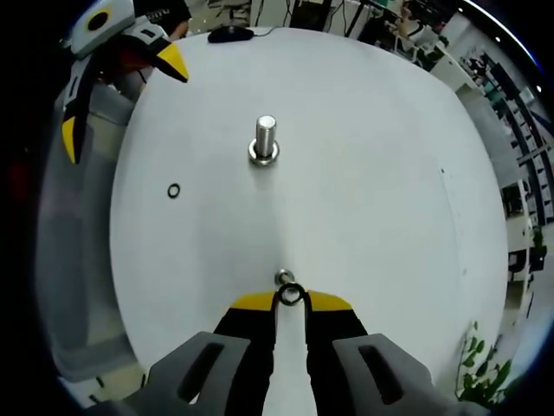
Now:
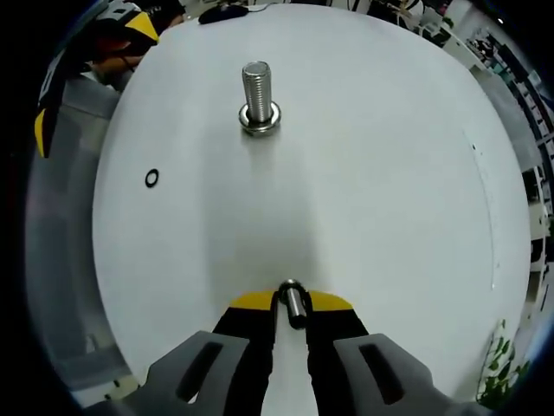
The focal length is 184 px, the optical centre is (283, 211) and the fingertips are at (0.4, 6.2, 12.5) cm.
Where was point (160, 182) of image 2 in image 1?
[180, 195]
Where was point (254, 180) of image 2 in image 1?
[259, 202]
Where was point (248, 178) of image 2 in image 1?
[254, 200]
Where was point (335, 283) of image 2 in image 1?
[322, 282]
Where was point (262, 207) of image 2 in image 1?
[265, 222]
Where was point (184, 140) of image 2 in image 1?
[201, 161]
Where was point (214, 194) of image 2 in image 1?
[227, 209]
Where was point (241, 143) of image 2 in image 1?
[248, 169]
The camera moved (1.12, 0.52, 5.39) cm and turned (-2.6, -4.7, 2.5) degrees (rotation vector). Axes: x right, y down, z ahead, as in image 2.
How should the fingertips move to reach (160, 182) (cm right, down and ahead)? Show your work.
Same point in image 1: (180, 195)
Lens distortion: too large to triangulate
Estimated depth ≈ 14.1 cm
Right of the camera ≈ -11.4 cm
Down from the camera ≈ -2.7 cm
From the fingertips = (right, down, depth) - fingertips = (-11.4, -2.7, 14.1) - (0.4, 6.2, 12.5) = (-11.8, -8.9, 1.6) cm
Would closing now pinch that exact spot? no
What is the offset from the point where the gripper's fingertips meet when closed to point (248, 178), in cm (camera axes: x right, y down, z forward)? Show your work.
Same point in image 1: (254, 200)
Lens distortion: small
Without the rotation = (254, 200) rotated by (2.6, 4.7, -2.5) degrees = (269, 193)
Parallax in x = 269 - 248 = 21 px
Pixels from centre = 269 - 283 = -14 px
Depth = (focal length * move right - pixels from centre * move ahead) / parallax = (184 * 1.12 - (-14) * 5.39) / 21 = (206.08 - (-75.46)) / 21 = 281.54 / 21 = 13.4 cm
Right of the camera = (x - centre x) * depth / focal length = (248 - 283) * 13.4 / 184 = -2.5 cm
Down from the camera = (y - centre y) * depth / focal length = (178 - 211) * 13.4 / 184 = -2.4 cm
From the fingertips = (right, down, depth) - fingertips = (-2.5, -2.4, 13.4) - (0.4, 6.2, 12.5) = (-2.9, -8.6, 0.9) cm
Would closing now pinch that exact spot? no
